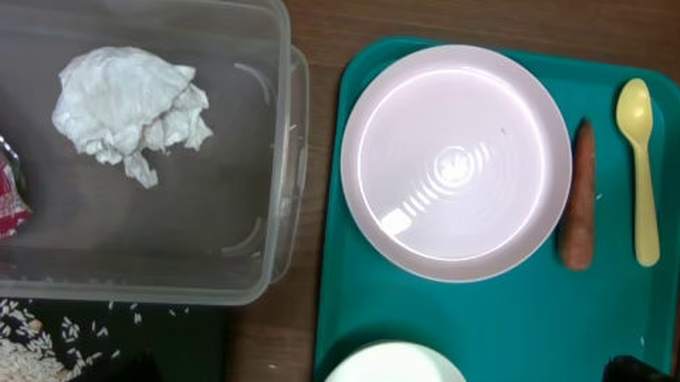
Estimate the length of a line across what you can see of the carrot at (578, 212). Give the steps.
True span ≈ 12.8 cm
Opposite edges: (575, 270), (585, 118)
Span in pixels = √((585 − 575)² + (270 − 118)²) = 152 px
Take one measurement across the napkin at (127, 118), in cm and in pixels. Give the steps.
True span ≈ 8.7 cm
Opposite edges: (103, 164), (160, 59)
Span in pixels = √((160 − 103)² + (164 − 59)²) = 119 px
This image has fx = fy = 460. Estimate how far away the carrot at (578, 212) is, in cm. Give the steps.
Distance from the camera = focal length × true span ÷ span in pixels = 460 × 12.8 ÷ 152 = 38.7 cm
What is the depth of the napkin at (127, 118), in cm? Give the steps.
Distance from the camera = focal length × true span ÷ span in pixels = 460 × 8.7 ÷ 119 = 33.6 cm
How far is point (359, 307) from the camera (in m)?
0.375
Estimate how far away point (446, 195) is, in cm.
38.1
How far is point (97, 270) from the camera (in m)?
0.348
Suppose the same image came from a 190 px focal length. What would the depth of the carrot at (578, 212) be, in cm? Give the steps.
Distance from the camera = focal length × true span ÷ span in pixels = 190 × 12.8 ÷ 152 = 16.0 cm
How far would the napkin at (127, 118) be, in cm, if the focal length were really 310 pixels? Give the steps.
Distance from the camera = focal length × true span ÷ span in pixels = 310 × 8.7 ÷ 119 = 22.7 cm
